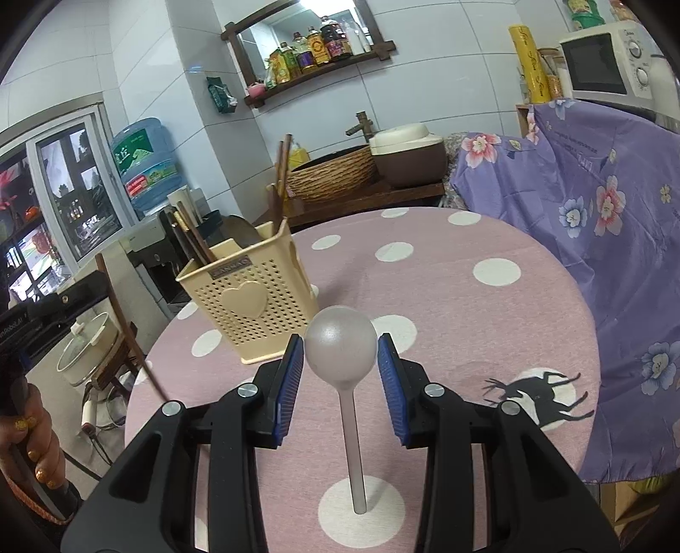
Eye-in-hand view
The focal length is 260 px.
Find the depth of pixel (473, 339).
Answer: 10 inches
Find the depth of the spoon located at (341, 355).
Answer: 5 inches
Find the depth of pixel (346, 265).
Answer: 19 inches
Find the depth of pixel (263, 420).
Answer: 3 inches
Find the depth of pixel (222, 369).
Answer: 14 inches
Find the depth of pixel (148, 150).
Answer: 30 inches
